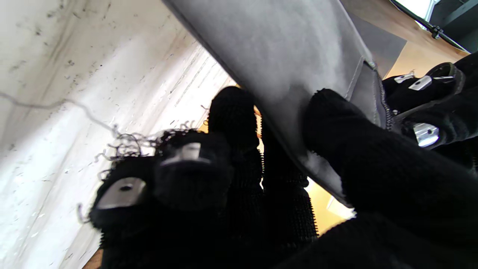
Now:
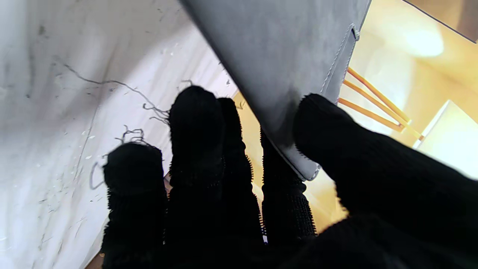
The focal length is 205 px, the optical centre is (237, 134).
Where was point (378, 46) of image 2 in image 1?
hidden
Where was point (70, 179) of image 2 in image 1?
[12, 260]
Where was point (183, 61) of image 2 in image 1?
[136, 132]
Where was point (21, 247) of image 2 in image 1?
out of view
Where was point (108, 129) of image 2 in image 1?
[59, 204]
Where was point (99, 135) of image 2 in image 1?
[48, 212]
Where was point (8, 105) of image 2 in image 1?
out of view
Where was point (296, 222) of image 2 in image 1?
on the gripper
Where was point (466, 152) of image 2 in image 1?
hidden
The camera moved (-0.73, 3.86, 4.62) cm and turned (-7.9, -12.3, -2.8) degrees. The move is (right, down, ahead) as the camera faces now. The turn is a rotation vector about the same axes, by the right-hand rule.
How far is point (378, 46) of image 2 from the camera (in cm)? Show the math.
Same point in image 1: hidden, so can't triangulate
Depth by eye: about 51.0 cm
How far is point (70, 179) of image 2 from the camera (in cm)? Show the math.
Same point in image 1: (12, 260)
Lens distortion: too large to triangulate
Depth by eye: about 21.4 cm
